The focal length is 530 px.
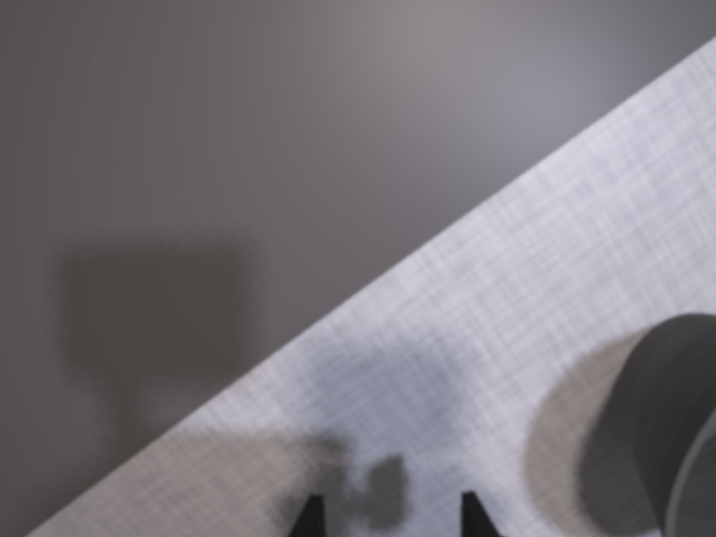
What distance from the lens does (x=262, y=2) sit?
180mm

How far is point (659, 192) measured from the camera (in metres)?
0.17

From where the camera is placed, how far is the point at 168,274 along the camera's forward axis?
20.0 centimetres

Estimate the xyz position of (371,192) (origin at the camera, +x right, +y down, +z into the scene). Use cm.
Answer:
(0.5, -2.7, 18.8)

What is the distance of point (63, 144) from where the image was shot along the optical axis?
19.6cm

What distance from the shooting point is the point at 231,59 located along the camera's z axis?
185 millimetres

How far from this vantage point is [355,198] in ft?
0.62

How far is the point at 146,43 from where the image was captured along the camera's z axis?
0.19 m

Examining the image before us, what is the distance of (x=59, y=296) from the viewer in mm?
207

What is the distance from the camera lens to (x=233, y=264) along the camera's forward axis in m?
0.20

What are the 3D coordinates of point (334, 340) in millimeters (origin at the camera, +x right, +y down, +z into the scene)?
(-9, 27, 196)

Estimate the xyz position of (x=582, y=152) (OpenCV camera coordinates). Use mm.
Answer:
(80, -42, 176)
